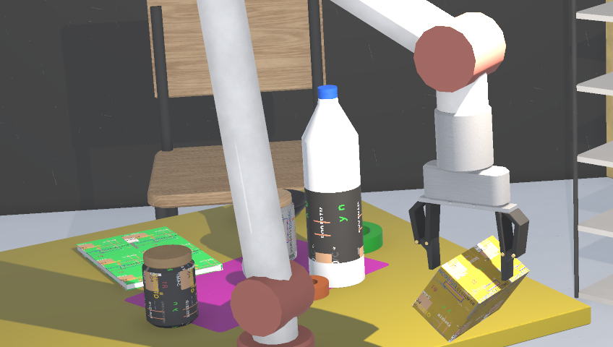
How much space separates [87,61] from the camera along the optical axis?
197.58 inches

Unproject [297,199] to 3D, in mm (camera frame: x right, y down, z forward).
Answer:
(-16, 46, 2935)

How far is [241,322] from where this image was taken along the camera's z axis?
7.316 ft

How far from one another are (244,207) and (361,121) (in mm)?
2930

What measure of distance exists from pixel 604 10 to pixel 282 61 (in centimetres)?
79.7

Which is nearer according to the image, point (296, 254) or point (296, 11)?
point (296, 254)

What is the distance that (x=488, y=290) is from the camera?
2.027m

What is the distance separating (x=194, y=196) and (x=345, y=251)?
115.4 centimetres

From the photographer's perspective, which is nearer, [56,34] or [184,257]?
[184,257]

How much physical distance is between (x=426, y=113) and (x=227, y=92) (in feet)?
9.805

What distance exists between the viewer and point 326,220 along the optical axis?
250.9cm

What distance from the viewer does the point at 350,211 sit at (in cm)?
251.2

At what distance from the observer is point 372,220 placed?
9.386ft

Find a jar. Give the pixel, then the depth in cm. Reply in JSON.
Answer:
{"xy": [170, 286], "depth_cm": 238.5}

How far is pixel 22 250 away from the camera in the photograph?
110.43 inches

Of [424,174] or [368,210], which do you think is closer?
[424,174]

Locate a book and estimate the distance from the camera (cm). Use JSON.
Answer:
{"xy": [130, 250], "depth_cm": 273.7}

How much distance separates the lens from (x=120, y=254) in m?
2.718

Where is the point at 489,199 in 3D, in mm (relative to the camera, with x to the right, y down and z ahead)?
(227, 32, 2010)
